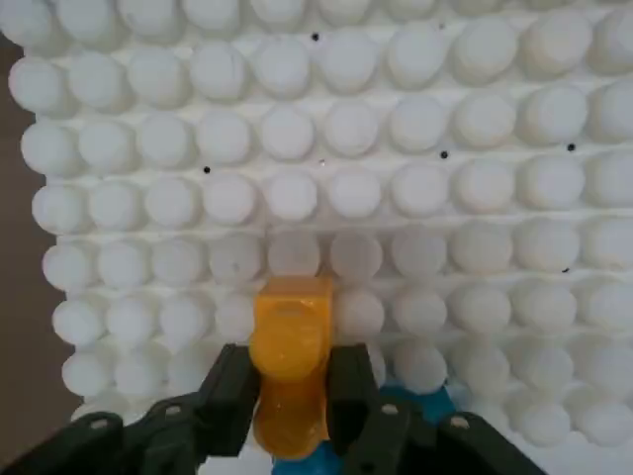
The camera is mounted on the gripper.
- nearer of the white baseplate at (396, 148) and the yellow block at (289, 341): The yellow block.
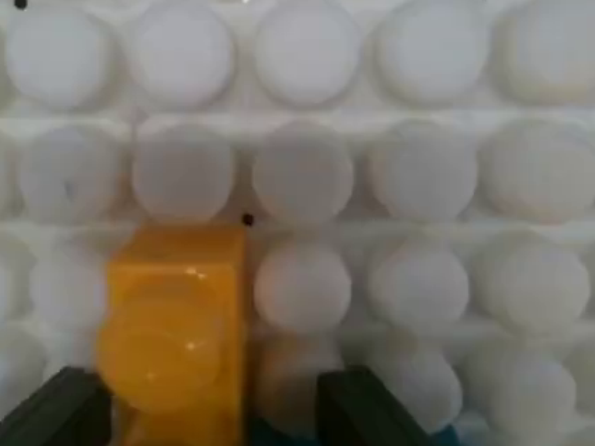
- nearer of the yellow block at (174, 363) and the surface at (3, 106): The yellow block at (174, 363).
